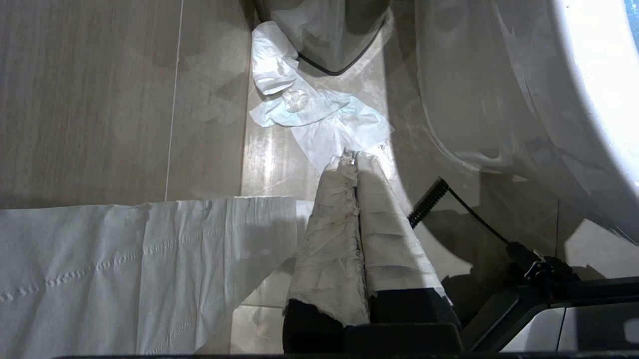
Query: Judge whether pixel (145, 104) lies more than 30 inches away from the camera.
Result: No
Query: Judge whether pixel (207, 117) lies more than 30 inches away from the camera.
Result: No
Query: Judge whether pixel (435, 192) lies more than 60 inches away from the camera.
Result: No
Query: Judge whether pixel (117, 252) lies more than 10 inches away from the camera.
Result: No
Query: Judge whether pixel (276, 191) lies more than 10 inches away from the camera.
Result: Yes
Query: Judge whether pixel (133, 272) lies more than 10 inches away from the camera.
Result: No
